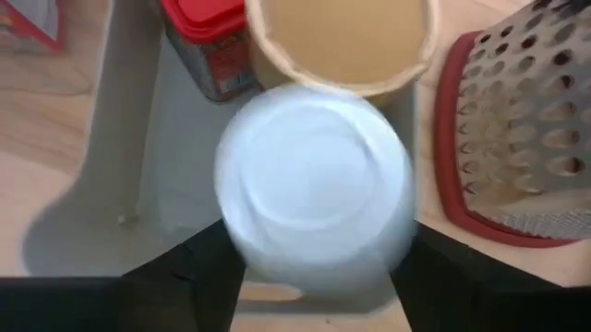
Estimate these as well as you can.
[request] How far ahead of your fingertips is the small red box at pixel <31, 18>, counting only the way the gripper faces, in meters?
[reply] 0.076 m
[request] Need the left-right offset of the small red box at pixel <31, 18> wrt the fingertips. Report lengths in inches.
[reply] Left by 5.8 in
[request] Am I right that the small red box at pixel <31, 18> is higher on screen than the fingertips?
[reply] Yes
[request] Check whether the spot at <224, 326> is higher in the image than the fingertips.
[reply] No
